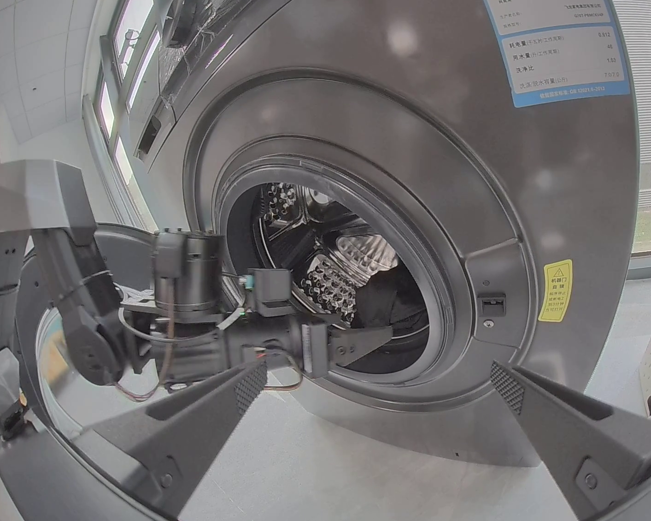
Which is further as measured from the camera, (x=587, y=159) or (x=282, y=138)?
(x=282, y=138)

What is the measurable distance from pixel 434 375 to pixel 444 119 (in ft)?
0.845

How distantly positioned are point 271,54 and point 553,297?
0.262 metres

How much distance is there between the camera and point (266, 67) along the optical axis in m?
0.144

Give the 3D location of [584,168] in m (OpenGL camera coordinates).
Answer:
(0.130, 0.046, -0.072)

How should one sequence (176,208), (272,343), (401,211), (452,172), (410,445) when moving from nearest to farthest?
(452,172) < (401,211) < (272,343) < (176,208) < (410,445)

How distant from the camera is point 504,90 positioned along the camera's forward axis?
78 millimetres

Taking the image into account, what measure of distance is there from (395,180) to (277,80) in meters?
0.115

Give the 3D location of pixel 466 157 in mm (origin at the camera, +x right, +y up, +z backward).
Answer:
(77, 57, -110)

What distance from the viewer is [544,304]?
0.400 feet

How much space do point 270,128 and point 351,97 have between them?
0.273 feet

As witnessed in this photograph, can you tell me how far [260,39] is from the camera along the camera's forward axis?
132 mm

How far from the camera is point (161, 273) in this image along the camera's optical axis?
170 millimetres

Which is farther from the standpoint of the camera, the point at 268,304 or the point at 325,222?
the point at 325,222

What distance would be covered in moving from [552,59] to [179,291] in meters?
0.271

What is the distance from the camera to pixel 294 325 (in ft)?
0.679

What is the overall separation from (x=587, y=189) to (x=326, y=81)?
6.64 inches

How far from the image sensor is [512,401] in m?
0.067

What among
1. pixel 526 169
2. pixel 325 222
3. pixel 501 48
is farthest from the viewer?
pixel 325 222

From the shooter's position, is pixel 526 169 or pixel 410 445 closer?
pixel 526 169

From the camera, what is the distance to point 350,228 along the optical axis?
58.1 centimetres

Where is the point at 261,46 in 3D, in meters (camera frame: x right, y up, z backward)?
(-0.054, 0.152, -0.135)

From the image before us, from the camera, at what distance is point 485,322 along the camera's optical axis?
166mm
